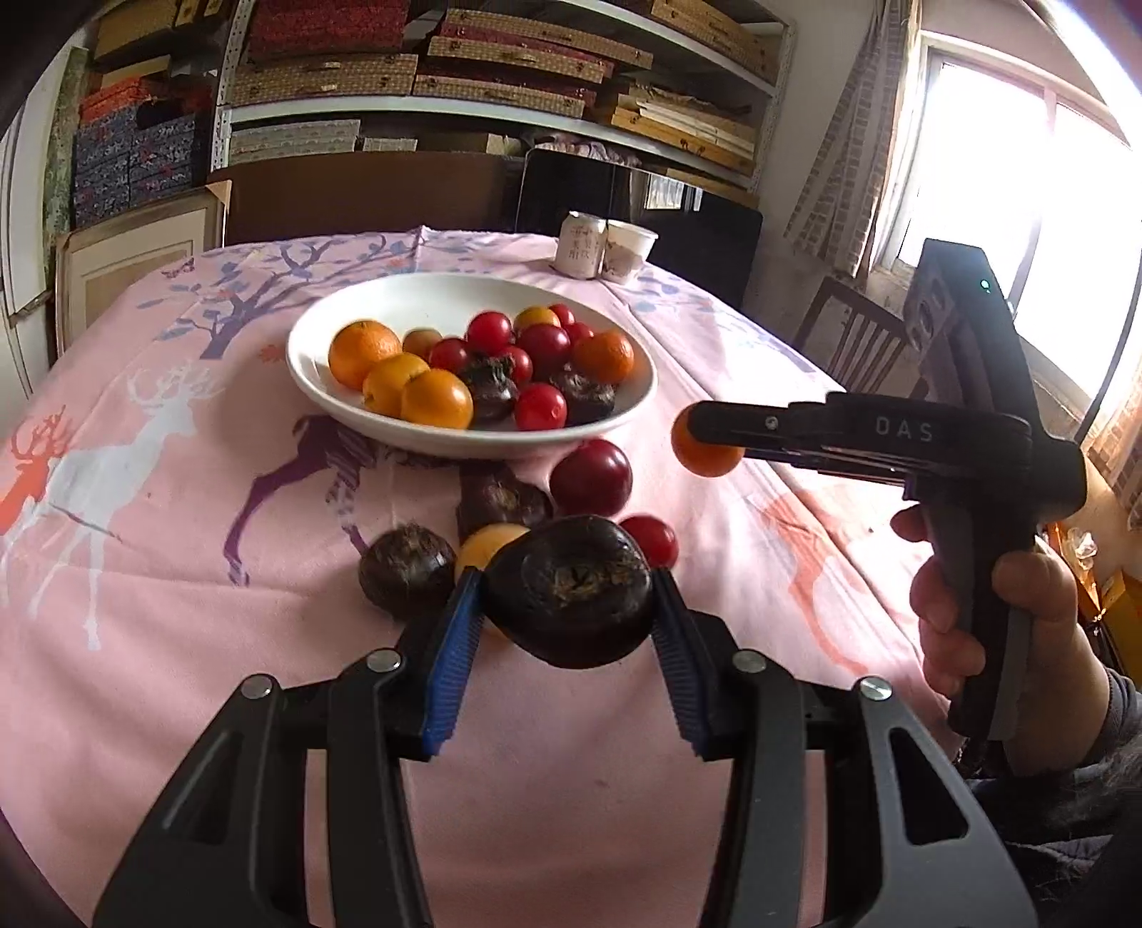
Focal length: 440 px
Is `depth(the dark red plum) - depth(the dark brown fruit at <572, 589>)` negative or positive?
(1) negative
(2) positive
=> 2
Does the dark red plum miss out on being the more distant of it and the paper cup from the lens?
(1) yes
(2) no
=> 1
